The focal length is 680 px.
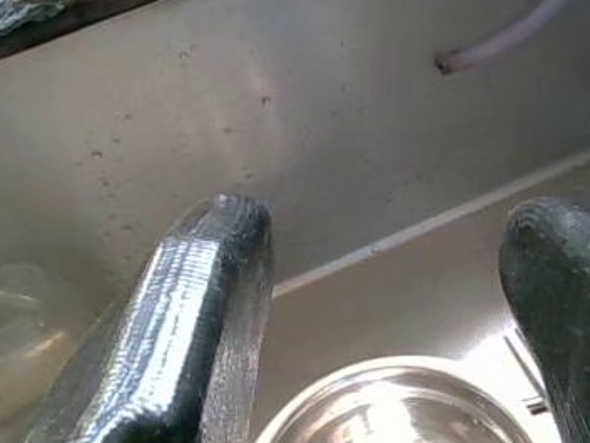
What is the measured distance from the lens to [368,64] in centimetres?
38.3

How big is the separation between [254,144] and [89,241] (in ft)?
0.361

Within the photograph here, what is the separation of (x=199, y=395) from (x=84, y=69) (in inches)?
12.26

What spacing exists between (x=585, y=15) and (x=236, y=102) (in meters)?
0.226

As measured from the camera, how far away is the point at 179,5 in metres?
0.336

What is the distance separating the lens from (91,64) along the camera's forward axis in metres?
0.340

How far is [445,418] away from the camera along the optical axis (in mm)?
333

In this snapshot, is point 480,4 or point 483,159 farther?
point 483,159

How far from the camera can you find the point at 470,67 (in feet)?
1.312

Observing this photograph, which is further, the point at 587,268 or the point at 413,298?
the point at 413,298

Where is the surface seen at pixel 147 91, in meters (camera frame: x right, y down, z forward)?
(-0.077, -0.069, 0.357)

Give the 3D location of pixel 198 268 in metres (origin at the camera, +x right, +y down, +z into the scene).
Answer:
(-0.010, 0.005, 0.071)

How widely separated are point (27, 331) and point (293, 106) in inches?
7.31

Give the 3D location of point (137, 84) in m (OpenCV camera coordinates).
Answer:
(-0.082, -0.071, 0.353)

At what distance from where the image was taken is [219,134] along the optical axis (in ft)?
1.256

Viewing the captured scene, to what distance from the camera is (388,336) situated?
1.337ft

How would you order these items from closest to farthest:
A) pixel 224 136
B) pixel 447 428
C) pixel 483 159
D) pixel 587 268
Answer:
pixel 587 268 → pixel 447 428 → pixel 224 136 → pixel 483 159

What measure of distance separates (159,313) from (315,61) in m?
0.324

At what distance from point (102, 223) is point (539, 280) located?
1.109 ft

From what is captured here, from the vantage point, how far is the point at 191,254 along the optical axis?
0.240 feet

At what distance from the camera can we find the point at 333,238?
1.462 feet

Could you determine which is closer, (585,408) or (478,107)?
(585,408)

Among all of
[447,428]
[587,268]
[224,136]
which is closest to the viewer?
[587,268]
